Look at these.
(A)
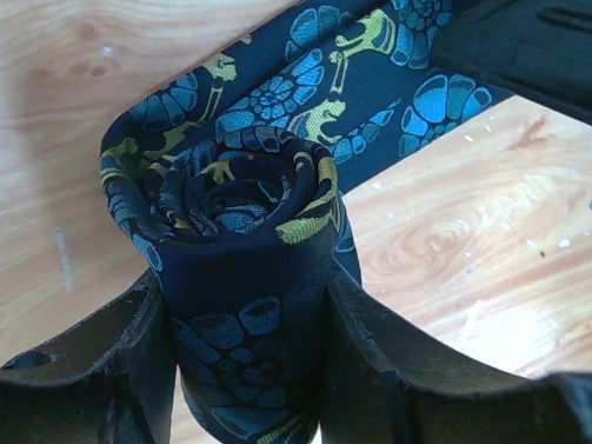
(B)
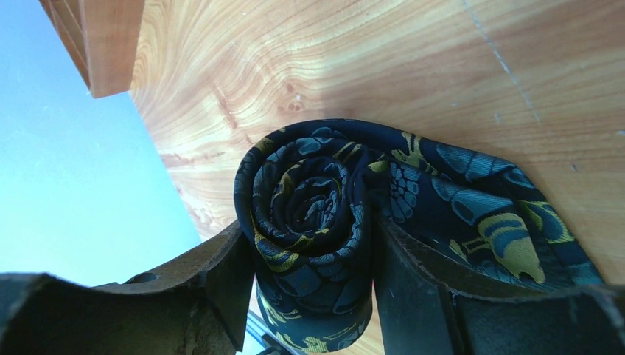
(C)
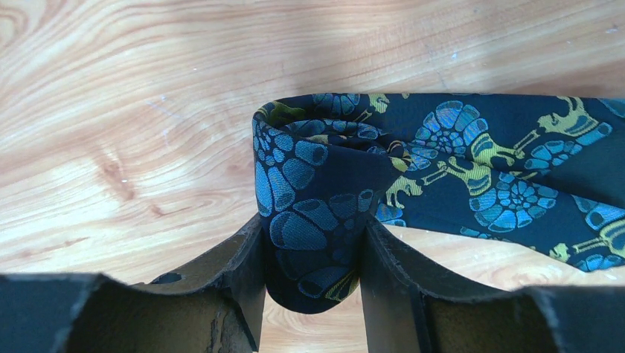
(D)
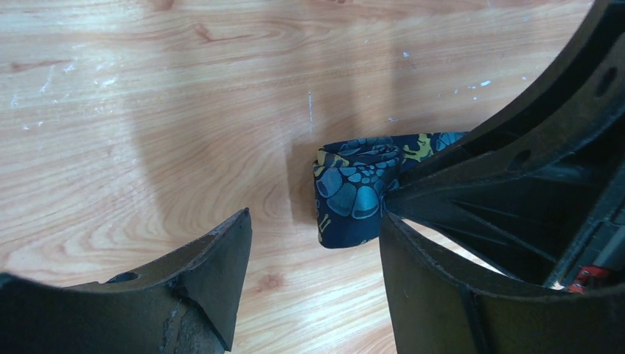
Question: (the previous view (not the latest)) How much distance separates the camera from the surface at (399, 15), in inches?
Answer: I'd estimate 5.8 inches.

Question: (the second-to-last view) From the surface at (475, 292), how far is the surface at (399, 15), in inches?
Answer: Roughly 5.1 inches.

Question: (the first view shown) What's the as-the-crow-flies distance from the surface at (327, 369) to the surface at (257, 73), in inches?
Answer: Straight line: 4.0 inches.

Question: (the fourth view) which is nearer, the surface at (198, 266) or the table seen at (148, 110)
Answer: The surface at (198, 266), I think.

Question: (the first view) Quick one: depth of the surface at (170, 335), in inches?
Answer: Around 4.2 inches.

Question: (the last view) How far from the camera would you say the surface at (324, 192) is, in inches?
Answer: Its depth is about 6.4 inches.

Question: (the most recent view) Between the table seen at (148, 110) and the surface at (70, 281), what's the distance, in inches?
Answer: About 3.6 inches, straight-line.

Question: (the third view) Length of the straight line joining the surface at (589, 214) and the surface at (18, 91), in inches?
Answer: I'd say 12.2 inches.

